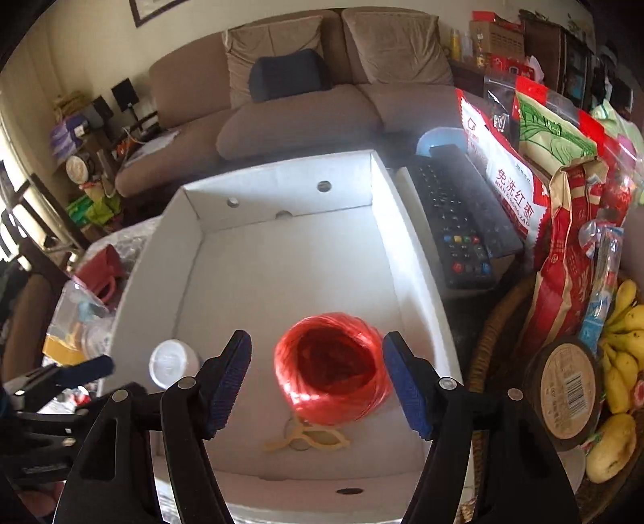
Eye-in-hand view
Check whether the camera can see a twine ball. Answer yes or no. yes
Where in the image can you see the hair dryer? not visible
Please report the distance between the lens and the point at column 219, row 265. 0.357 meters
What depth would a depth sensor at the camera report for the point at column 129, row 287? 0.222 meters
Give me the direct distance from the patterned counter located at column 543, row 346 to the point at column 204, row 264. can't see any patterned counter
